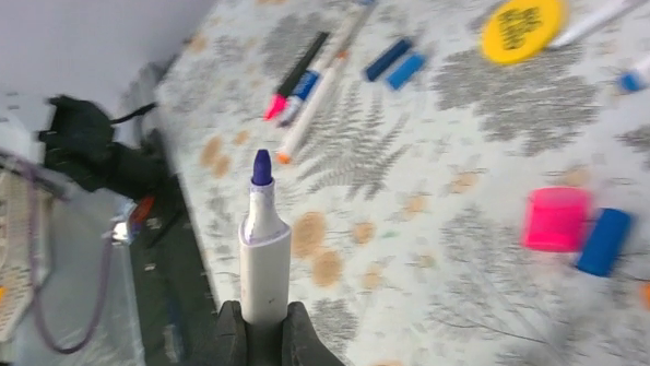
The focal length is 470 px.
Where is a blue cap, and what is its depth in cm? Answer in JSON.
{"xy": [605, 241], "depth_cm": 21.9}
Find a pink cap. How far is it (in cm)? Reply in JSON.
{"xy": [557, 203], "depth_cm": 24.0}
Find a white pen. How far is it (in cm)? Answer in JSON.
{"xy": [612, 9], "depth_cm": 26.3}
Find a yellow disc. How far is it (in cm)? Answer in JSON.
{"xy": [528, 20], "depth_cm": 29.5}
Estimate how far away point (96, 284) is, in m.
0.661
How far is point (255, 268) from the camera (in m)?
0.113
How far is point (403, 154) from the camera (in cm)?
34.1
